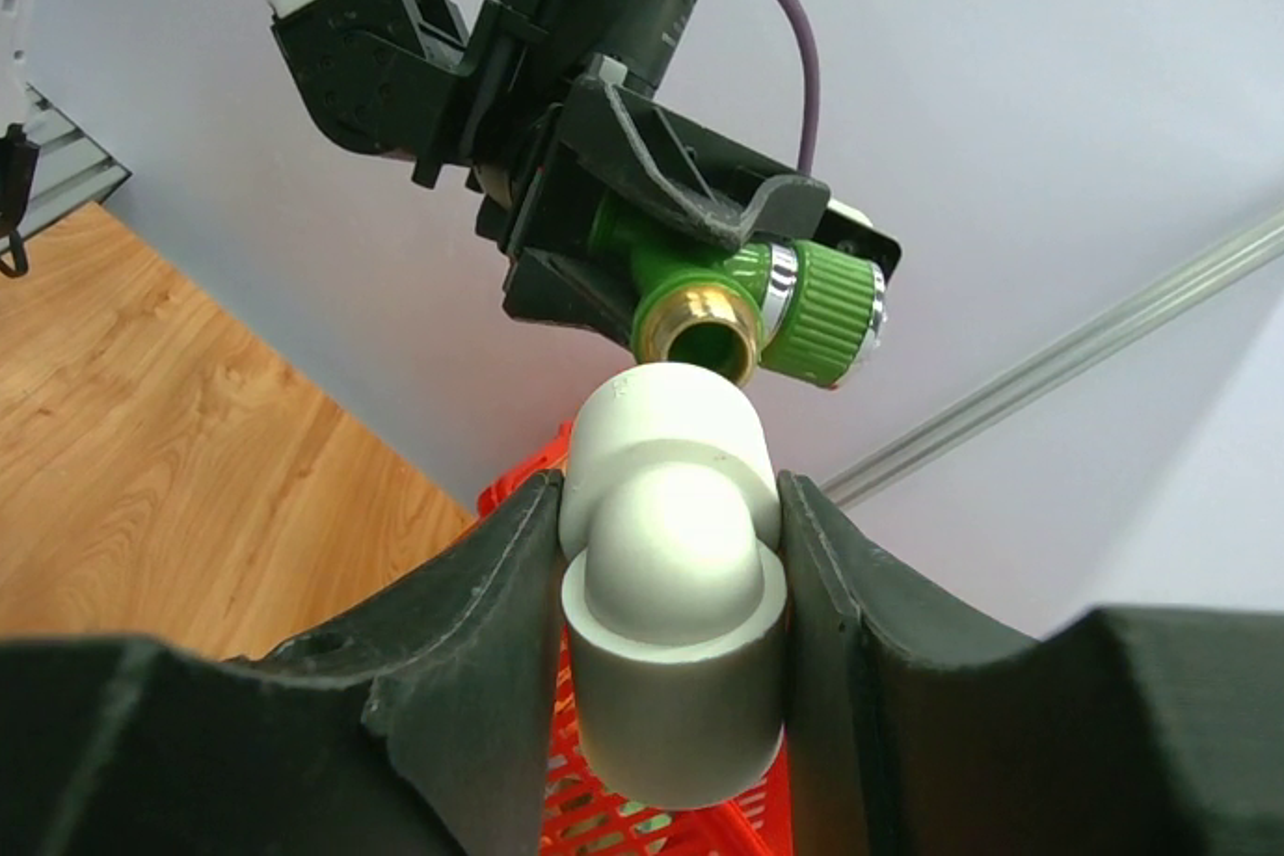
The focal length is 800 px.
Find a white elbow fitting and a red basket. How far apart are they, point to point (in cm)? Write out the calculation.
White elbow fitting: pixel (676, 587), depth: about 10.8 cm
Red basket: pixel (600, 823), depth: about 49.6 cm
Offset in the image plane: about 24.1 cm
Depth offset = 49.6 - 10.8 = 38.8 cm
Distance = sqrt(offset in the image plane^2 + depth offset^2) = sqrt(24.1^2 + 38.8^2) = 45.7 cm
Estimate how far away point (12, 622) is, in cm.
42.6
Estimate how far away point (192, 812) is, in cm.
4.2
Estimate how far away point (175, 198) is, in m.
0.719
